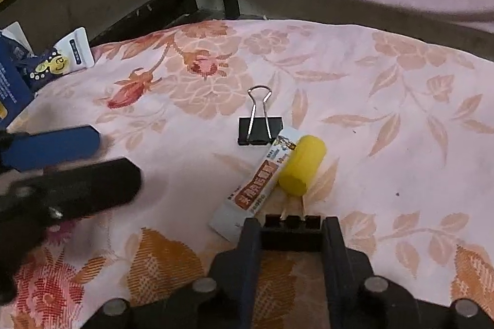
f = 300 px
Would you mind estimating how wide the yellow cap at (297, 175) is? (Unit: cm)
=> Maybe 1.4 cm.
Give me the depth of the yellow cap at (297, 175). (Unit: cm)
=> Its depth is about 13.6 cm.
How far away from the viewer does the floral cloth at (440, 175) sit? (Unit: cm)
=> It's about 13.5 cm away.
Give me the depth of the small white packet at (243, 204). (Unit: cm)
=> Close to 13.4 cm.
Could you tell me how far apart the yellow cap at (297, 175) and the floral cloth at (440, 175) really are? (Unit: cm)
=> Around 7.2 cm, point to point.
